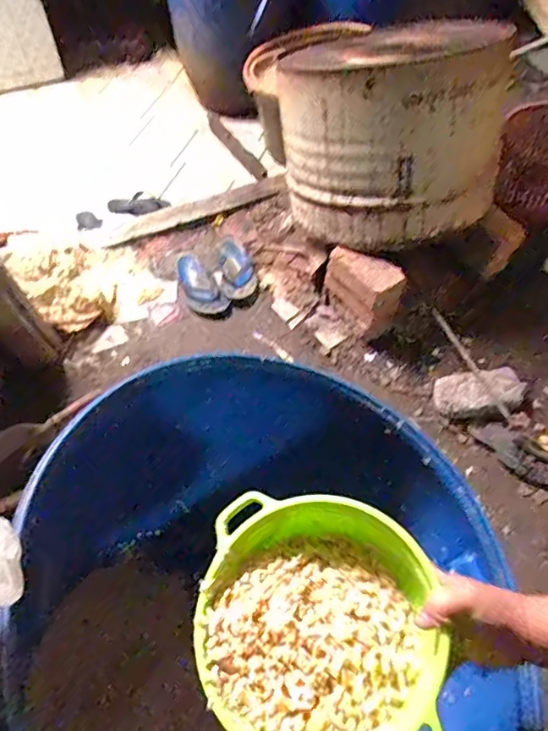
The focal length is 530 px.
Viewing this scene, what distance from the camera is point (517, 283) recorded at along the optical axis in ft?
5.292

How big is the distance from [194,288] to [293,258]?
1.093 feet

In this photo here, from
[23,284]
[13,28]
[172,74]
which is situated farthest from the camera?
[172,74]

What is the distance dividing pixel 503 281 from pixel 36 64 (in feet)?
7.430

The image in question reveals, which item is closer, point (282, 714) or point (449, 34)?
point (282, 714)

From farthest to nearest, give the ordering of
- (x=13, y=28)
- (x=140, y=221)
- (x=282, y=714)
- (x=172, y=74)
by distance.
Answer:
(x=172, y=74) > (x=13, y=28) > (x=140, y=221) > (x=282, y=714)

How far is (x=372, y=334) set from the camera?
156.7 cm

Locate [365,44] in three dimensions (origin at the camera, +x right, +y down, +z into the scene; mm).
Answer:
(248, -869, 1428)

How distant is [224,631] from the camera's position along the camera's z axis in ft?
1.529

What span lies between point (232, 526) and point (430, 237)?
108.1 centimetres

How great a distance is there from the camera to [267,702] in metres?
0.443

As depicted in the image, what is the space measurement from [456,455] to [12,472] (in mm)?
1040

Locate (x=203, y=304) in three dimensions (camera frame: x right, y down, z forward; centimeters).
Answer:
(-21.2, -18.4, 158.0)

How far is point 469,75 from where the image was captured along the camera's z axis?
1131mm

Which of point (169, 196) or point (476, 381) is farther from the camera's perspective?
point (169, 196)

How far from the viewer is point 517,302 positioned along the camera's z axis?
1.649 m

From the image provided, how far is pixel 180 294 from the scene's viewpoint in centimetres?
161.9

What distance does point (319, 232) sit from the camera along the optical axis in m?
1.470

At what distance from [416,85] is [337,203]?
12.77 inches

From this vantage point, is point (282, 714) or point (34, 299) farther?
point (34, 299)

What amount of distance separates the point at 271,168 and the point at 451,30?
0.986 meters

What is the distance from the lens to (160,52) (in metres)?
2.512

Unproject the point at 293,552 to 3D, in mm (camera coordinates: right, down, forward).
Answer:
(19, 188, 531)
